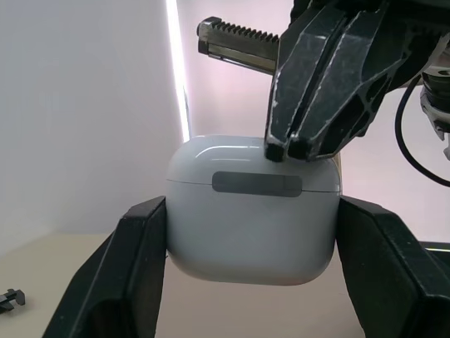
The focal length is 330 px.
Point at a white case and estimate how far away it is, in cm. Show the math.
Location: (250, 218)
Edges: (167, 204), (336, 217)
Apparent size = sqrt((336 - 167)**2 + (217 - 204)**2) = 169 px
Real size ~ 4.7 cm
Distance = focal length * real size / apparent size = 330 * 4.7 / 169 = 9.2 cm
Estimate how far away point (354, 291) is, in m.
0.08
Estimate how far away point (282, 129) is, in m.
0.08
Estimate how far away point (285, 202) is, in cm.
8.8
